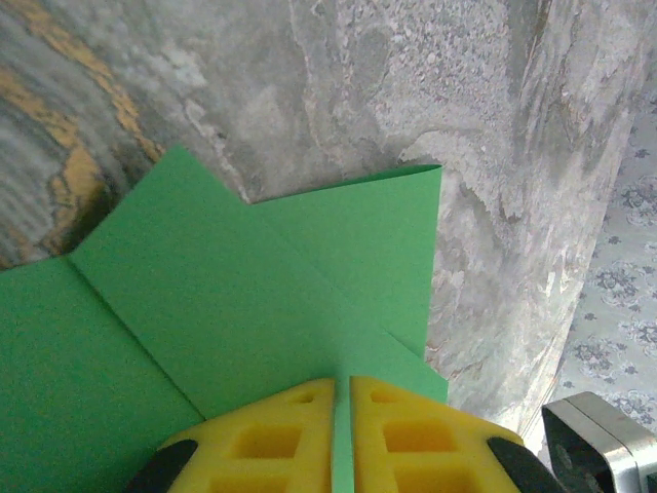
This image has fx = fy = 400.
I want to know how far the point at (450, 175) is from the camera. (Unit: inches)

4.7 inches, roughly.

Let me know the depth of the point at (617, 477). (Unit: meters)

That's 0.141 meters.

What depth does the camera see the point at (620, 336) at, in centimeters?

The camera is 56.2 centimeters from the point at (620, 336).

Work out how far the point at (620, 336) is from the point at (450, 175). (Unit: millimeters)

Roughly 597 millimeters in a straight line.

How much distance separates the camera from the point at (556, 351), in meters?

I'd estimate 0.477 meters.

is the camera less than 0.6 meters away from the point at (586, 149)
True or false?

True

